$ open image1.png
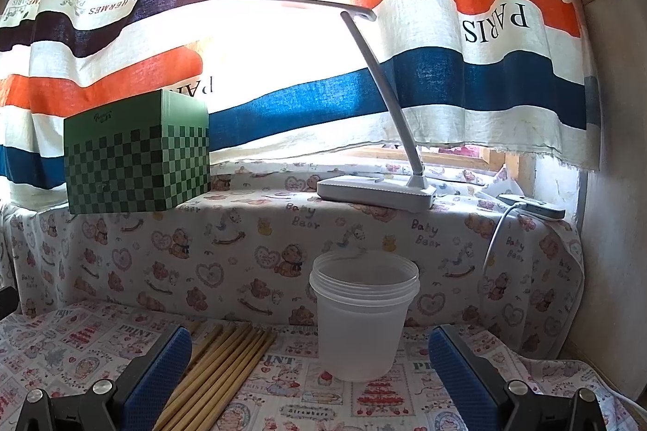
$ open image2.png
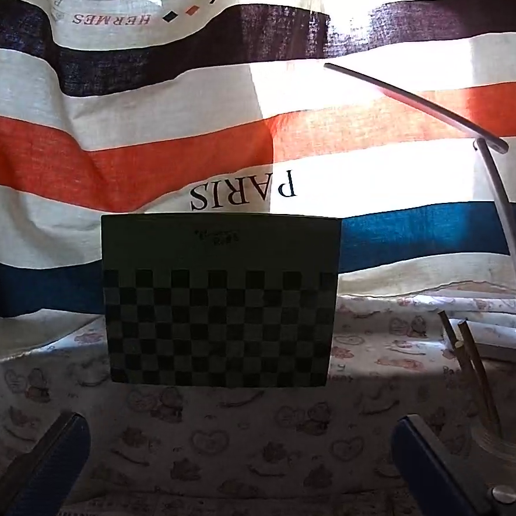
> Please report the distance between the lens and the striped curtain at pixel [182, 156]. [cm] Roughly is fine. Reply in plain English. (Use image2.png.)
The scene depth at the striped curtain at pixel [182, 156] is 30 centimeters.
